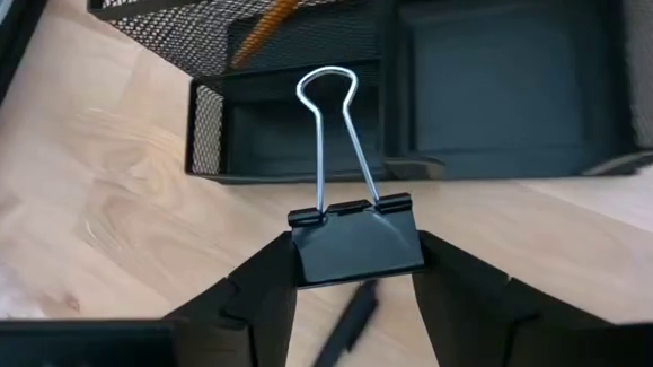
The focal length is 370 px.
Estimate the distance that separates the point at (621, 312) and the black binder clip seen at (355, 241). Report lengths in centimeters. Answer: Approx. 13.5 cm
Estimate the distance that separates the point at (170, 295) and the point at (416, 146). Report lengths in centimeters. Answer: Approx. 16.8 cm
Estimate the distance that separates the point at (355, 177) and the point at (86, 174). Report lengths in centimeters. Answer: Approx. 19.4 cm
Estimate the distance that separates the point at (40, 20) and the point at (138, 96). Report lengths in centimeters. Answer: Approx. 13.1 cm
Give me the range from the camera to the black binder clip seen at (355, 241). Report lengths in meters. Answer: Approx. 0.094 m
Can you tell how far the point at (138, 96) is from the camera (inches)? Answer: Approx. 9.7 in
